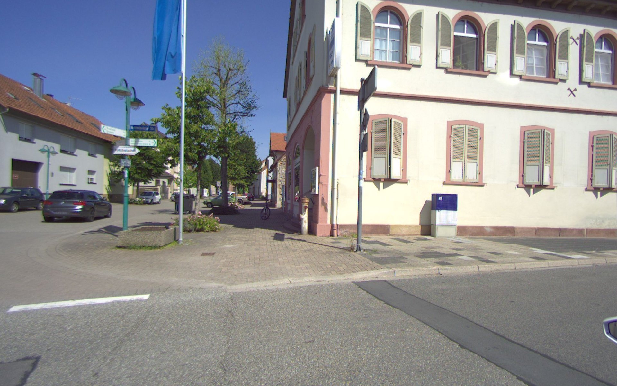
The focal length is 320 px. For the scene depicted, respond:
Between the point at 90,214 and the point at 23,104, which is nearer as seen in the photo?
the point at 90,214

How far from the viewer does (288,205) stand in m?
19.0

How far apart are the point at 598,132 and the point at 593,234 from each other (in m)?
3.64

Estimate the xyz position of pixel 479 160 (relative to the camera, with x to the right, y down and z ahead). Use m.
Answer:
(5.93, -1.17, 11.08)

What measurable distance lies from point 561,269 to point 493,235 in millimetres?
3914

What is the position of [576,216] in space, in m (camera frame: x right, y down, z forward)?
(9.93, 0.75, 11.80)

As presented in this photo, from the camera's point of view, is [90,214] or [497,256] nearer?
[497,256]

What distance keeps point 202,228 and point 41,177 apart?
23375 millimetres

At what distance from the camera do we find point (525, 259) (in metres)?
7.04

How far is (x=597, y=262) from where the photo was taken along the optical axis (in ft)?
24.6

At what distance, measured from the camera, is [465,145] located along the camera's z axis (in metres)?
11.0

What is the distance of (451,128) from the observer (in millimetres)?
10853

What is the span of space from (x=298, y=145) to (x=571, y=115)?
1069cm

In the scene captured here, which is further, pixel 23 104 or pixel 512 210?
pixel 23 104

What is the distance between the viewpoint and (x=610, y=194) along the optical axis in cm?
1204

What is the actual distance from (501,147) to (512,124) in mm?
911

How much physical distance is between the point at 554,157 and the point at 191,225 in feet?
43.9

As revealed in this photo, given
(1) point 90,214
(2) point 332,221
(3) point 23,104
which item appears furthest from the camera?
(3) point 23,104

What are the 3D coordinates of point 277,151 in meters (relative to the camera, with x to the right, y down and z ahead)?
(-4.00, -5.16, 38.43)

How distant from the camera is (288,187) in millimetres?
22497

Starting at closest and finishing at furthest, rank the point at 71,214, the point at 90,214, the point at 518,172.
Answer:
the point at 518,172 → the point at 71,214 → the point at 90,214

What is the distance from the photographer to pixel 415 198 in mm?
10690

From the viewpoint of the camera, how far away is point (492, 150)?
1116cm
